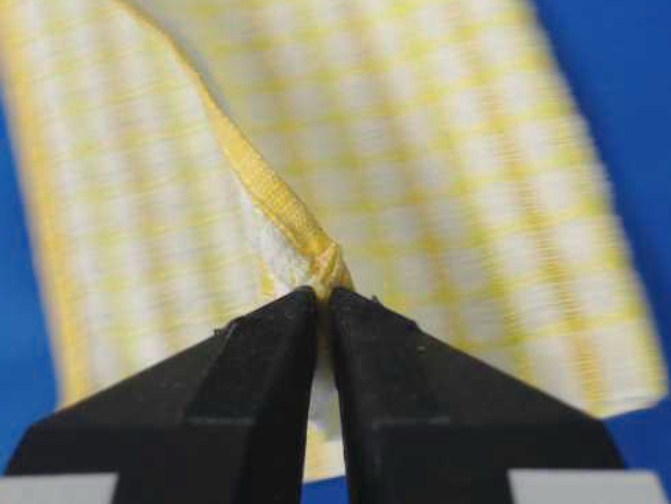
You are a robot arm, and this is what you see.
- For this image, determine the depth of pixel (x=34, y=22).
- 252 millimetres
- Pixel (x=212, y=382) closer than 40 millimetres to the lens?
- Nope
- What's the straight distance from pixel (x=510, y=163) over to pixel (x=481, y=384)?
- 128 millimetres
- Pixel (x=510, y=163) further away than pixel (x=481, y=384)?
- Yep
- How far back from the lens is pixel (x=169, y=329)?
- 222 millimetres
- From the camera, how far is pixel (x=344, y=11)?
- 241 millimetres
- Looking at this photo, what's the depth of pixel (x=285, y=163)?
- 228 millimetres
